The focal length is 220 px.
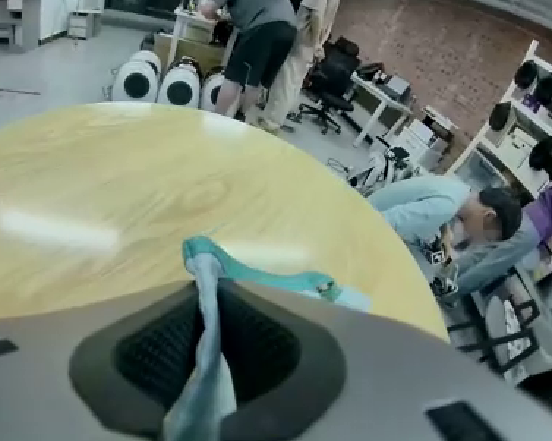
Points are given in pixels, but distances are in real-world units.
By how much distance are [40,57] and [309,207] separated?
3134 millimetres

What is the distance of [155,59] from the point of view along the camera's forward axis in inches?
48.98

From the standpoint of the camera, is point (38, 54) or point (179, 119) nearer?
point (179, 119)

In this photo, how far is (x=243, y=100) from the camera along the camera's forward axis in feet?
5.527

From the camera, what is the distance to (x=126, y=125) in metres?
0.227

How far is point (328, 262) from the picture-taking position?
0.839ft

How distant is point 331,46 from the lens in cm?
251.9

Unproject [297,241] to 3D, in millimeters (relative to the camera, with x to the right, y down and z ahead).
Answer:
(24, 23, 253)

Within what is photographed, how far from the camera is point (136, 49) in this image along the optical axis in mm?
2042

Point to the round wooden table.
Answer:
(92,199)

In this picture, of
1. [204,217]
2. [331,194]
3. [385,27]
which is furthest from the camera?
[385,27]

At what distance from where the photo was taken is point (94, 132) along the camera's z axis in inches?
7.67

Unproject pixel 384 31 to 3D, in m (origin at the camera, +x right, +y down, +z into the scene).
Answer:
(2.050, -2.962, 2.864)

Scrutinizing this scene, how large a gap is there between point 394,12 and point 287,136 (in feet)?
10.401

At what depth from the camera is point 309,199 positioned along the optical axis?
305 mm

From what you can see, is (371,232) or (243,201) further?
(371,232)

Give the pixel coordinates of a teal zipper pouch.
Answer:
[258, 274]

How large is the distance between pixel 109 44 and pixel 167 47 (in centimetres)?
161.0

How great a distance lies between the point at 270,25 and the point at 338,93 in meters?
2.021
